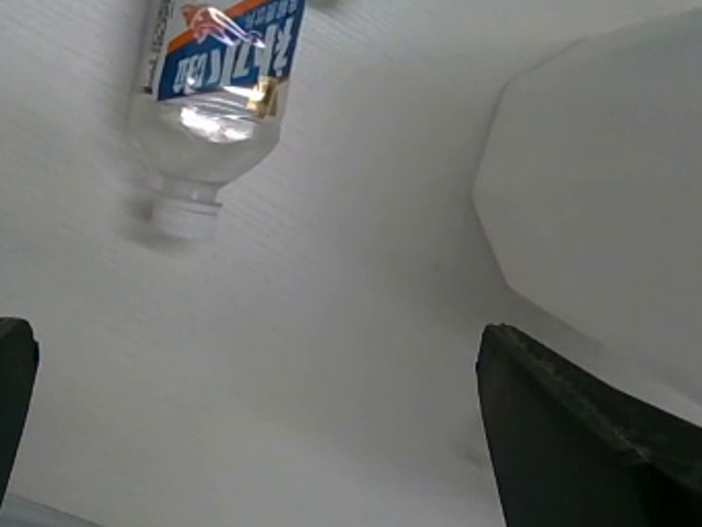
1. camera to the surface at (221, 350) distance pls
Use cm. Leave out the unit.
42.1
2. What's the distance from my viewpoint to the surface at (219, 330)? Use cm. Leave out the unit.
41.9
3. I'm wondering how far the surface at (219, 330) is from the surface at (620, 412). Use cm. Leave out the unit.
33.3
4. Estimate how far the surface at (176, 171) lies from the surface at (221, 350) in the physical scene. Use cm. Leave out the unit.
11.2
